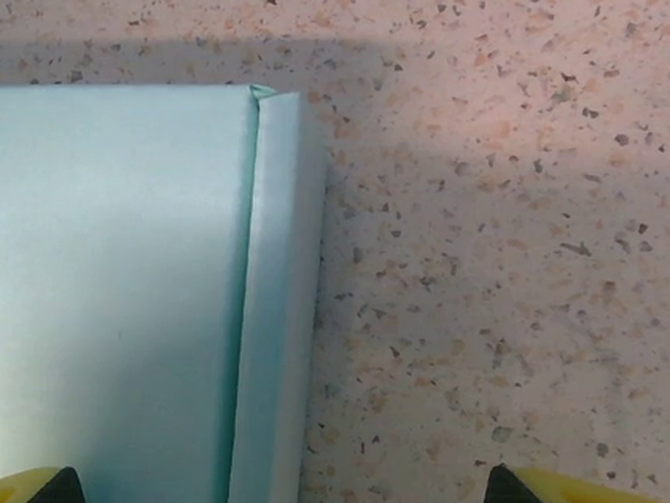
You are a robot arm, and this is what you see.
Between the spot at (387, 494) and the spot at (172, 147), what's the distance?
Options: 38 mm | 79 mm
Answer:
79 mm
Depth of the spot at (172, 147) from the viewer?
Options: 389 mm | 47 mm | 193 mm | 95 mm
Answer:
95 mm
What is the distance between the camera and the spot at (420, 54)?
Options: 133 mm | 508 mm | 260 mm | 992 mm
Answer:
133 mm
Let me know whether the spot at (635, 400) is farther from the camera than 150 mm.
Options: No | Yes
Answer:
No
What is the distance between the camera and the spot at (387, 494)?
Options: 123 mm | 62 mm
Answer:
123 mm
